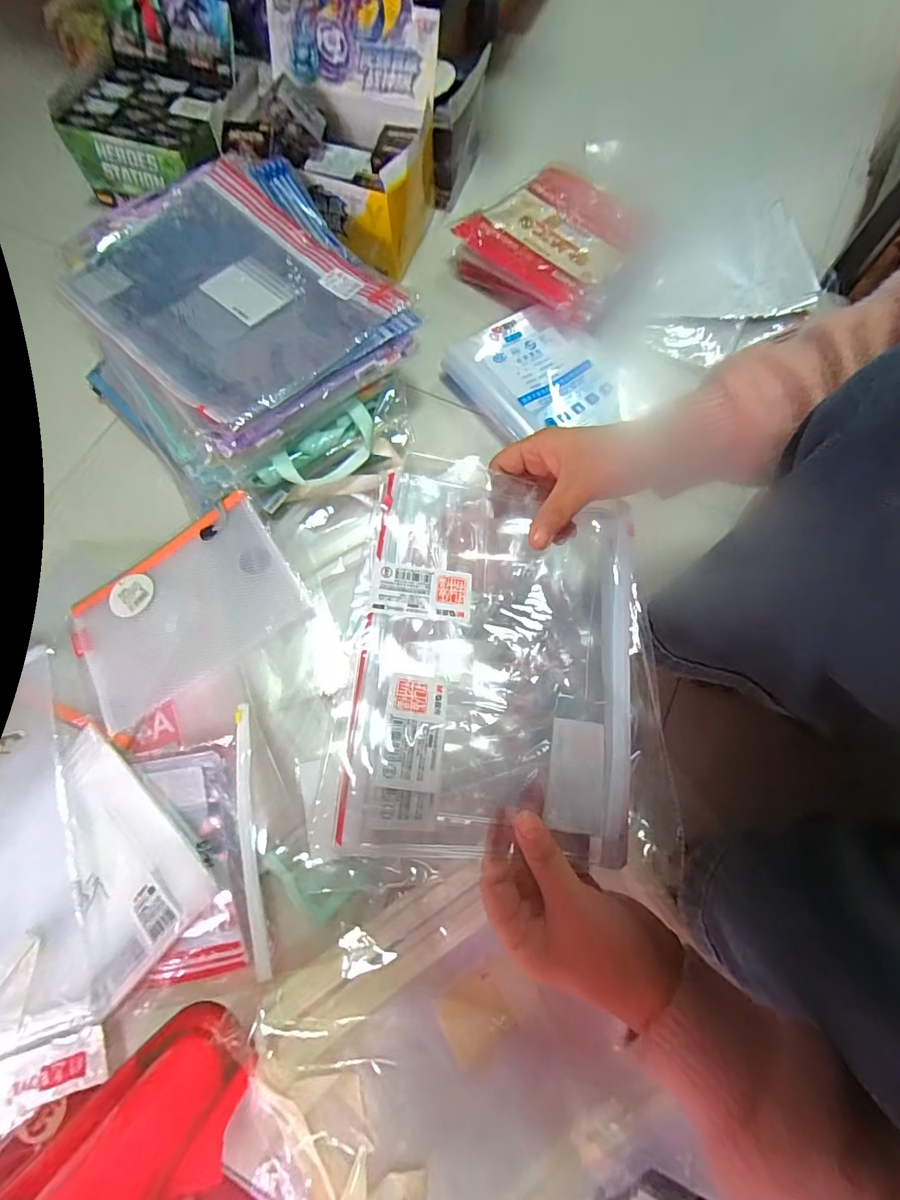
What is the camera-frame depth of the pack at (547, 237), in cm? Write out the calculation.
Edge pixels: (454, 225), (606, 302)
True size parallel to the image plane ≈ 25.3 cm
Apparent size = √((606 - 454)² + (302 - 225)²) = 170 px
Focal length ≈ 490 px
Depth = focal length × true size / apparent size = 490 × 25.3 / 170 = 72.9 cm
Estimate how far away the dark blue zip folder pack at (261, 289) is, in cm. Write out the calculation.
Edge pixels: (134, 200), (332, 394)
True size parallel to the image plane ≈ 32.5 cm
Apparent size = √((332 - 134)² + (394 - 200)²) = 277 px
Depth = focal length × true size / apparent size = 490 × 32.5 / 277 = 57.5 cm
